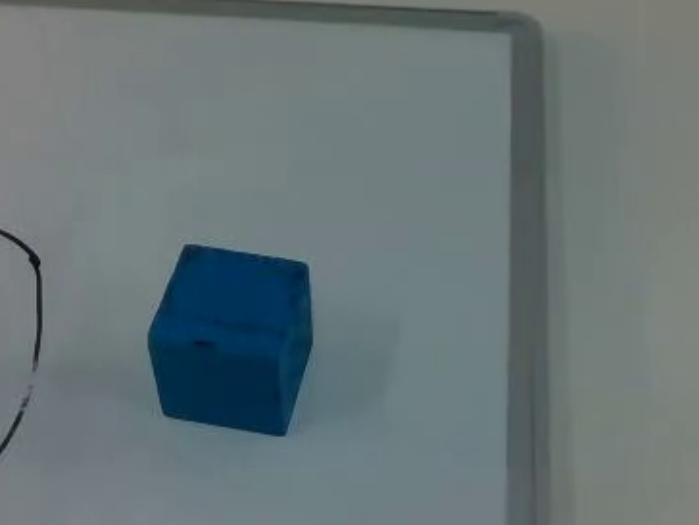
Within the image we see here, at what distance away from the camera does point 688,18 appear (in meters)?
0.654

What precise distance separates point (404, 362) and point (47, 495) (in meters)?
0.150

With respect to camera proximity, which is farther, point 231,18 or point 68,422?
point 231,18

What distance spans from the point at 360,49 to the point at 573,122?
4.73 inches

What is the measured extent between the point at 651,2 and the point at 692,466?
31.2 centimetres

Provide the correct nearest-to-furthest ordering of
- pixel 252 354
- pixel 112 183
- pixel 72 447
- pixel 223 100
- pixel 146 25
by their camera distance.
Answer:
pixel 252 354 < pixel 72 447 < pixel 112 183 < pixel 223 100 < pixel 146 25

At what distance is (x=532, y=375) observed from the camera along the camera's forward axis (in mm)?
477

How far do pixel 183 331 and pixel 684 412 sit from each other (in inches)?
7.98

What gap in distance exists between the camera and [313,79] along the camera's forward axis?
0.612 metres

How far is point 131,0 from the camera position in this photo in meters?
0.664

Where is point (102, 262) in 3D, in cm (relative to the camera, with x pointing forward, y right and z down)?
(52.5, -11.0, 0.0)

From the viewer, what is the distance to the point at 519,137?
0.580 m

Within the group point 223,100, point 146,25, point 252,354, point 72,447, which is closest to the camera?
point 252,354

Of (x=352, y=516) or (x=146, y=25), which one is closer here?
(x=352, y=516)

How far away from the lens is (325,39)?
2.089 ft

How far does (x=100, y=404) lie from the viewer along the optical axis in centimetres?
47.0

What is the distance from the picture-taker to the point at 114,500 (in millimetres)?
439

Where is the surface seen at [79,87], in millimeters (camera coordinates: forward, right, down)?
(611, -137, -89)

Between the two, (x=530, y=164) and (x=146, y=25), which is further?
(x=146, y=25)

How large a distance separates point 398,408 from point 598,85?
0.237 m

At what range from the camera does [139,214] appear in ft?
1.789

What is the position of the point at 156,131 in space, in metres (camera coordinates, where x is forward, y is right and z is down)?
(0.586, -0.095, -0.064)

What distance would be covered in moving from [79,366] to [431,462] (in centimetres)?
15.1
